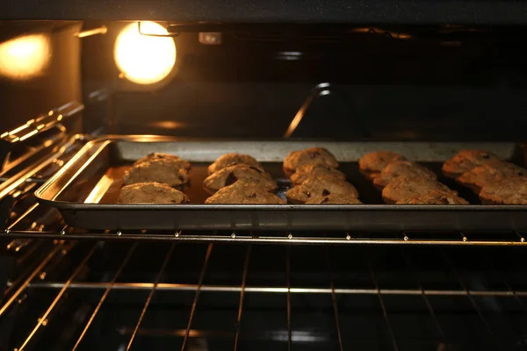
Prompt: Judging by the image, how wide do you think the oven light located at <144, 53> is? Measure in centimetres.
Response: 6.1

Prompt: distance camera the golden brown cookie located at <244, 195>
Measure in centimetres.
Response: 77.1

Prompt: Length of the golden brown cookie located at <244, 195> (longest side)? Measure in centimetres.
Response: 7.0

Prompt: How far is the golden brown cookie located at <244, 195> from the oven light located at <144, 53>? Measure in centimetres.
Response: 18.0

